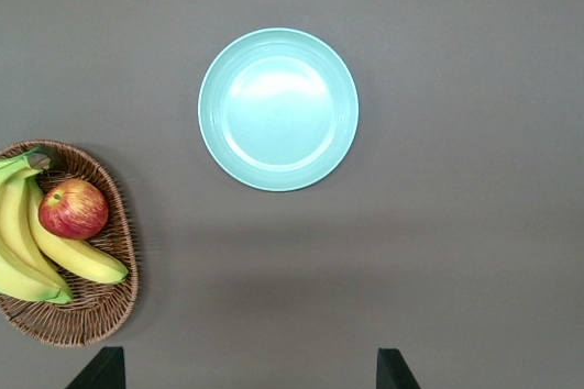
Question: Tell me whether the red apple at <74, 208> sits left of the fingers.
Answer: Yes

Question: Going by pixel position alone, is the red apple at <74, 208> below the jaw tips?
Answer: No

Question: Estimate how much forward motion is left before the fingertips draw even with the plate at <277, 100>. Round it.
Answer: 39 centimeters

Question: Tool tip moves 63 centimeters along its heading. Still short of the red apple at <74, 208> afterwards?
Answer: No

